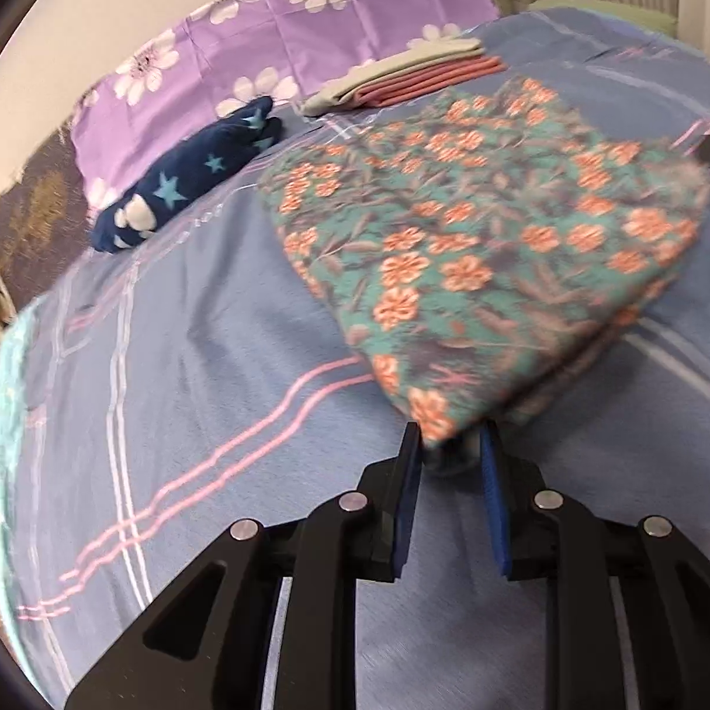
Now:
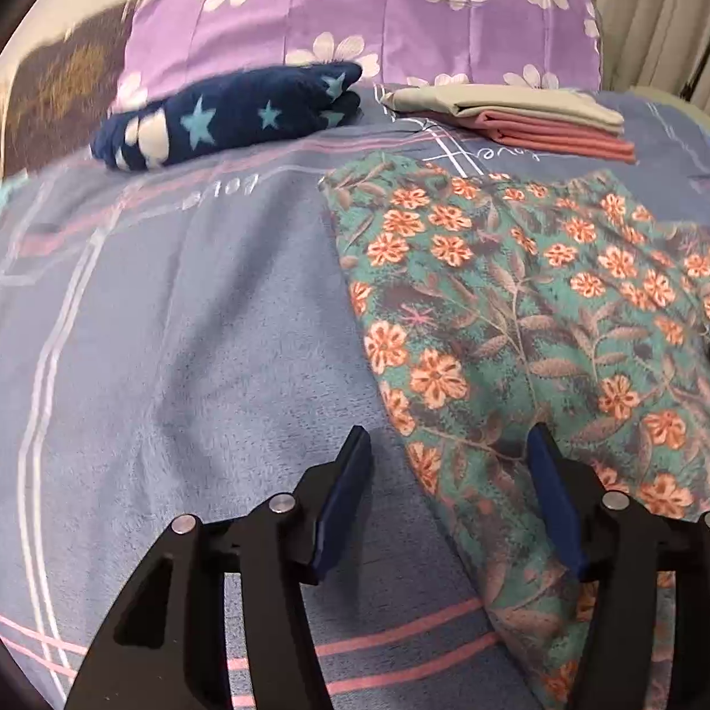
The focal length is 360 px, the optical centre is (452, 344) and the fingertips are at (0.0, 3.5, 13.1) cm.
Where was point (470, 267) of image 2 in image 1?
[340, 190]
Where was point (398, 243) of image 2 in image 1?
[295, 199]
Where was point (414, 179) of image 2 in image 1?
[303, 159]
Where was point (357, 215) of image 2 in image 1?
[276, 195]
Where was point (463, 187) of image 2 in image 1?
[335, 149]
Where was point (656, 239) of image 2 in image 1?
[486, 114]
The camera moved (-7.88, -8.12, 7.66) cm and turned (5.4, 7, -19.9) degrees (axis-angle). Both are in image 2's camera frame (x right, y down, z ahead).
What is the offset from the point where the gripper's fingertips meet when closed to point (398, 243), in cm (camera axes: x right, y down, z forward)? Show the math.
Same point in image 1: (295, 199)
Lens distortion: too large to triangulate
Estimated depth ≈ 15.4 cm
Right of the camera ≈ -2.4 cm
Down from the camera ≈ -4.5 cm
Offset = (right, down, depth) − fingertips = (-2.4, -4.5, 15.4) − (0.0, 3.5, 13.1) = (-2.4, -8.0, 2.3) cm
Between the fingers? no
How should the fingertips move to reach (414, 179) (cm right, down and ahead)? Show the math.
Same point in image 1: (303, 159)
Lens distortion: too large to triangulate
Estimated depth ≈ 18.2 cm
Right of the camera ≈ -2.1 cm
Down from the camera ≈ -9.1 cm
Offset = (right, down, depth) − fingertips = (-2.1, -9.1, 18.2) − (0.0, 3.5, 13.1) = (-2.1, -12.6, 5.1) cm
Between the fingers? no
